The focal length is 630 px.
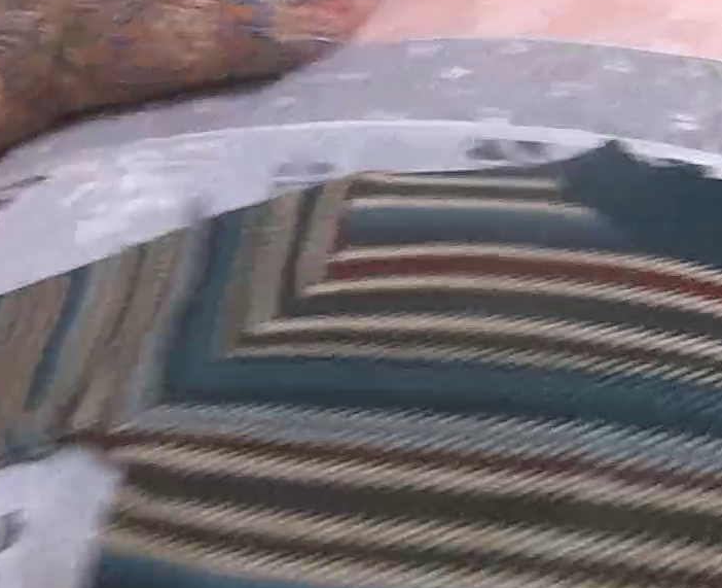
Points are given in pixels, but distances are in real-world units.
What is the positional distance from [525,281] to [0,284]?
0.403 meters

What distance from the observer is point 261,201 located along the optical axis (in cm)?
37.9

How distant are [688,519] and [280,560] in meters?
0.150

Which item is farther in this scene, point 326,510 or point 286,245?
point 286,245

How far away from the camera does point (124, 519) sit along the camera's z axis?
0.246 meters

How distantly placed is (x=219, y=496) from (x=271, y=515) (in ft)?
0.084

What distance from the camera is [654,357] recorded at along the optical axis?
0.771 ft

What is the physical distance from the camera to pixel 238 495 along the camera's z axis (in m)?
0.241

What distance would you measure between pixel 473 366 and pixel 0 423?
0.919 feet

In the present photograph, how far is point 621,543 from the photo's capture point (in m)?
0.188

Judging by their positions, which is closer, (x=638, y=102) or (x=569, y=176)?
(x=569, y=176)

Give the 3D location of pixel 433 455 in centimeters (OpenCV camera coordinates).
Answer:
(2.7, 6.1, 23.2)

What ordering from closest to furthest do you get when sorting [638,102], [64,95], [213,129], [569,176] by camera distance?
[569,176] → [638,102] → [213,129] → [64,95]

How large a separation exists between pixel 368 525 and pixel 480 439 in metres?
0.054

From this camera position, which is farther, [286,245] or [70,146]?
[70,146]

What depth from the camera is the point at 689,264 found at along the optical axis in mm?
263

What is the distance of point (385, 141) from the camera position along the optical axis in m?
0.409

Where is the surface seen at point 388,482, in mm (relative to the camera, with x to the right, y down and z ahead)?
(9, 70, 229)

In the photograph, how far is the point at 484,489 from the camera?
0.216 m

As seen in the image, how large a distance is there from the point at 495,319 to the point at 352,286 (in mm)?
73

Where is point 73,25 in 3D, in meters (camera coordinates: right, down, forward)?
(-0.272, -0.257, 0.503)

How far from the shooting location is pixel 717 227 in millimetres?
276

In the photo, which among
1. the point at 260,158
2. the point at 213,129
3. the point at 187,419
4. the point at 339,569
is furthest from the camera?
the point at 213,129
